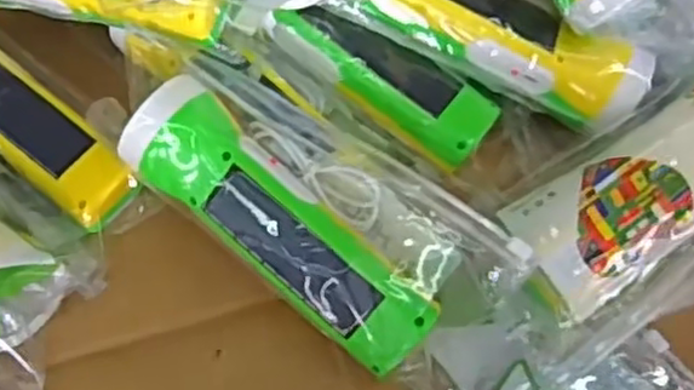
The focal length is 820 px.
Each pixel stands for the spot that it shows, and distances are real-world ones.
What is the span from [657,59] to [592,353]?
0.507 ft

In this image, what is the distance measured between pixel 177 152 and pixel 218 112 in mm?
28

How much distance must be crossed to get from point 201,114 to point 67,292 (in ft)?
0.366

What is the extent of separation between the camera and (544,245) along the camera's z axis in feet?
1.281

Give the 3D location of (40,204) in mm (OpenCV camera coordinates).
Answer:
(-161, 5, 422)

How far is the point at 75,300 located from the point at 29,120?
95 millimetres

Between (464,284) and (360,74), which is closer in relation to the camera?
(464,284)

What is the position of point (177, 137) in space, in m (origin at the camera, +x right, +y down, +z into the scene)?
(-0.078, -0.026, 0.374)

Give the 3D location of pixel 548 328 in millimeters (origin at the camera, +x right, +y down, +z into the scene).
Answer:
(97, 65, 403)

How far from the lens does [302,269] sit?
0.371 m

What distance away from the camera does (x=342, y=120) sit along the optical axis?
0.438 meters

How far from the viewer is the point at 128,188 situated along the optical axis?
407 mm

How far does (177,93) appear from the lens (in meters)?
0.384

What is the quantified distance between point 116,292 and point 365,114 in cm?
16.0

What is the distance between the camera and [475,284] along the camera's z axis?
37.4cm

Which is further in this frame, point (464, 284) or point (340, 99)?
point (340, 99)

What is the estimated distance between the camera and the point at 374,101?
0.432 m

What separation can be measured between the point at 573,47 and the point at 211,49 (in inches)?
7.44

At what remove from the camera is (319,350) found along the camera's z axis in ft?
1.306

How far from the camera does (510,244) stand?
0.372 m
